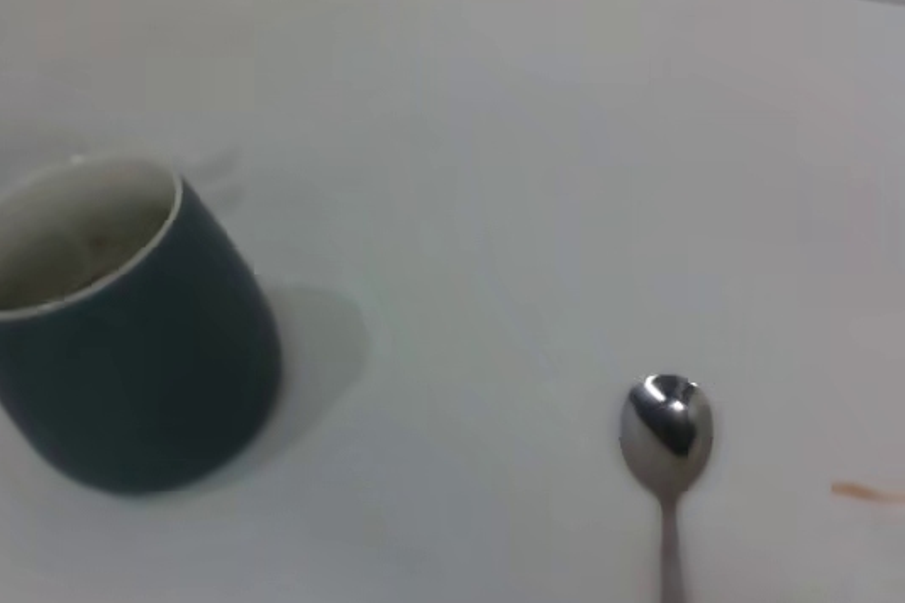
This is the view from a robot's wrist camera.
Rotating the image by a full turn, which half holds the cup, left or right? left
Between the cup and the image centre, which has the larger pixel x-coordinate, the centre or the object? the centre
